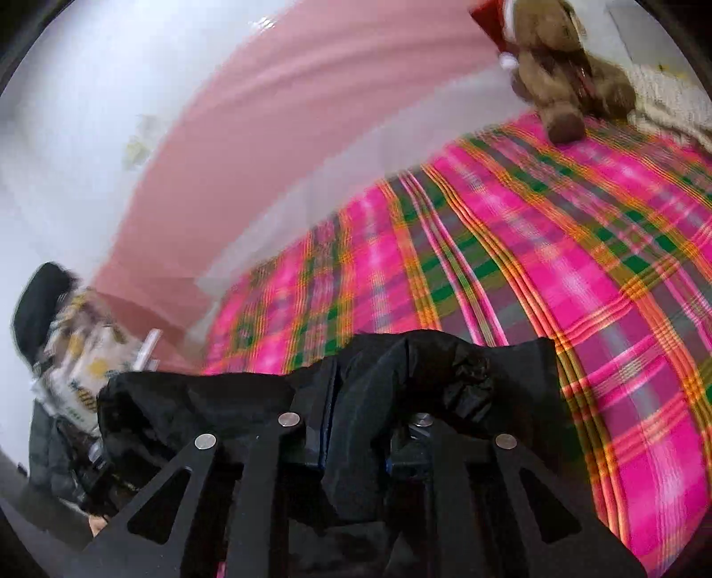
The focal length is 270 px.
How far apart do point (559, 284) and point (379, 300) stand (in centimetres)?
29.4

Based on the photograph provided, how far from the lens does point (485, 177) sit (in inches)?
20.09

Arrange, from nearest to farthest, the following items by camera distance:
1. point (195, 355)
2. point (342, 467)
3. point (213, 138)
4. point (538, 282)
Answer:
point (342, 467)
point (538, 282)
point (213, 138)
point (195, 355)

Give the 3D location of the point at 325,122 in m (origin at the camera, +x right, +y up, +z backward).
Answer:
(-0.078, 0.495, -0.650)

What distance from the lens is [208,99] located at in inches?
22.73

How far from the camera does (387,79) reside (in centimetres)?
55.7

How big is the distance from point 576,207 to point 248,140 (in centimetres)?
83.6

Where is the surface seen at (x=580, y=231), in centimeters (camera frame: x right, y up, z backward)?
(32.5, 9.6, -28.4)

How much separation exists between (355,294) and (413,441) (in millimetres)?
460

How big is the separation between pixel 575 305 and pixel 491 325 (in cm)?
11.1

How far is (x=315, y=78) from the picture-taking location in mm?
560

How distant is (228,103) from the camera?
595 mm

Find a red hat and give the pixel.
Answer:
(490,21)

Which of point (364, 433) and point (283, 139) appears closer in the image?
point (364, 433)

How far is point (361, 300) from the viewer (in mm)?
506

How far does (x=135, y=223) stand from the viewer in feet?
2.83

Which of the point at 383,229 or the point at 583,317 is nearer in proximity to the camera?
the point at 583,317

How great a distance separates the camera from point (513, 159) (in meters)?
0.48
